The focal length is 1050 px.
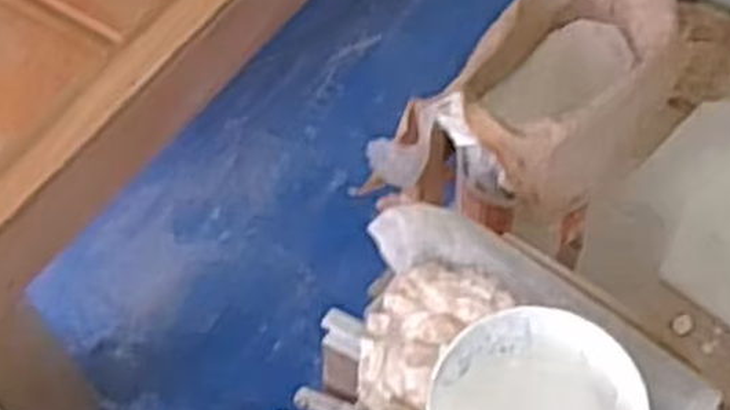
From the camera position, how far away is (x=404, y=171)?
3.928 ft

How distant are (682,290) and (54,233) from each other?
0.83 metres

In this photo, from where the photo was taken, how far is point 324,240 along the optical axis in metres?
2.01

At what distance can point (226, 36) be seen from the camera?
59.48 inches

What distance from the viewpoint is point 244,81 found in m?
2.09

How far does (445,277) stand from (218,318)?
91.2 cm

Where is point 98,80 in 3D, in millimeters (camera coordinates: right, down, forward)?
(-354, -165, 1395)

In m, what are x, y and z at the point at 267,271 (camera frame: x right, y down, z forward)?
(-0.180, 0.124, 1.949)

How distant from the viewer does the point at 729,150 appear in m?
1.44

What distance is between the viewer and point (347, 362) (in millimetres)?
1123

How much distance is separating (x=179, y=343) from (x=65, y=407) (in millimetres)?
231

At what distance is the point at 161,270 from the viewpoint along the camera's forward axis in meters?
1.96

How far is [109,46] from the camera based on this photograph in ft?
4.66

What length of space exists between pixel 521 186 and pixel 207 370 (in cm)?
87.3

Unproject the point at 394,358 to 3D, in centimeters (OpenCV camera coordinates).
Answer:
(3.0, 15.7, 107.0)

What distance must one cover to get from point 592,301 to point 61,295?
1174mm

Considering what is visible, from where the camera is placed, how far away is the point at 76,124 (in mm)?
1369
